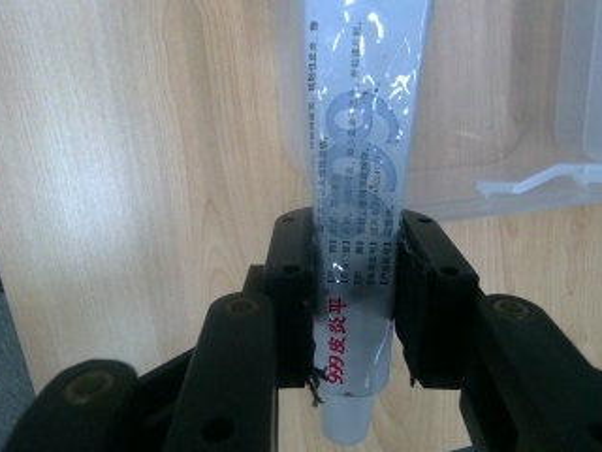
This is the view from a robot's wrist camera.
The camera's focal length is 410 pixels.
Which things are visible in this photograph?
A tube with printed text, a black gripper, a translucent plastic container and a wood-grain surface are visible.
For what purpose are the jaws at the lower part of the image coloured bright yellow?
The jaws are not bright yellow; they are black.
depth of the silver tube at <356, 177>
It's about 3.3 in away.
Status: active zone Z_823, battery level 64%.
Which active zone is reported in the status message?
Z_823
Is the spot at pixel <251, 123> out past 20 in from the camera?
No.
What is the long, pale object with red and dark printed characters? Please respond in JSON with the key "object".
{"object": "tube"}
